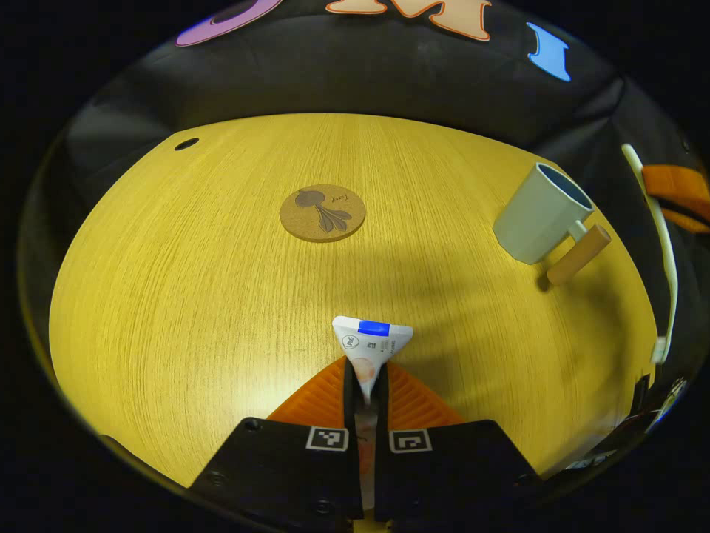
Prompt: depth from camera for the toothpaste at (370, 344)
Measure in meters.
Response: ~0.129 m

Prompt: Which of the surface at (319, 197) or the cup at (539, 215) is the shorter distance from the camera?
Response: the cup at (539, 215)

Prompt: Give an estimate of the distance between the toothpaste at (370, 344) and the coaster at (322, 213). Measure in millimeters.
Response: ~145 mm

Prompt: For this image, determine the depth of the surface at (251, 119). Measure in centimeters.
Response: ~38.5 cm

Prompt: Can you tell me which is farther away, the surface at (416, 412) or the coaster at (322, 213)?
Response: the coaster at (322, 213)

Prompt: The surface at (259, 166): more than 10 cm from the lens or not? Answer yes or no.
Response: yes

